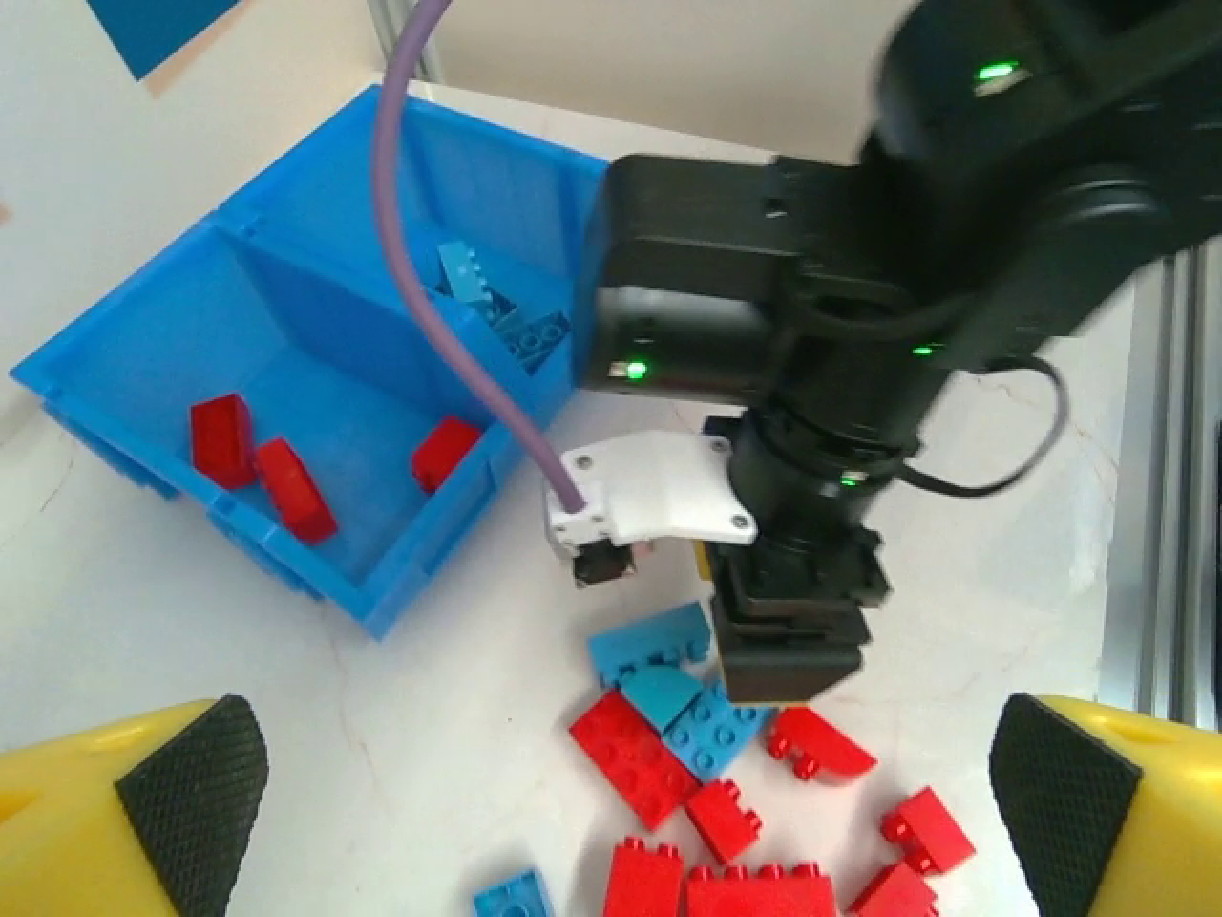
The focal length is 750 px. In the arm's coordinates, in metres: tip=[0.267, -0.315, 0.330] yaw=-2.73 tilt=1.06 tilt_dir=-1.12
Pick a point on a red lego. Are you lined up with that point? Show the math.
Red lego: at (652, 778)
Going straight down, the gripper lands at: (673, 910)
Gap right in the image: about -0.007 m
Gap up in the image: about 0.054 m
Image right, in the arm's axes = (cos(yaw), sin(yaw)) = (cos(-2.73), sin(-2.73)) = (-0.916, -0.400)
Image up, in the arm's axes = (-sin(yaw), cos(yaw)) = (0.400, -0.916)
Move = gap right * image right + gap up * image up = -0.007 * (-0.916, -0.400) + 0.054 * (0.400, -0.916) = (0.028, -0.047) m
Goal = tip + move = (0.267, -0.315) + (0.028, -0.047) = (0.295, -0.362) m
Length of the move = sqrt(0.028^2 + (-0.047)^2) = 0.055 m
Lined up (within 0.02 m)? 0.055 >= 0.02, so no
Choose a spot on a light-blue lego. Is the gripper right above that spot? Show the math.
Light-blue lego: at (676, 635)
Going straight down, the gripper lands at: (673, 910)
Gap right in the image: about 0.008 m
Gap up in the image: about 0.122 m
Image right, in the arm's axes = (cos(yaw), sin(yaw)) = (cos(-2.73), sin(-2.73)) = (-0.916, -0.400)
Image up, in the arm's axes = (-sin(yaw), cos(yaw)) = (0.400, -0.916)
Move = gap right * image right + gap up * image up = 0.008 * (-0.916, -0.400) + 0.122 * (0.400, -0.916) = (0.041, -0.115) m
Goal = tip + move = (0.267, -0.315) + (0.041, -0.115) = (0.308, -0.430) m
Length of the move = sqrt(0.041^2 + (-0.115)^2) = 0.122 m
Lined up (within 0.02 m)? 0.122 >= 0.02, so no
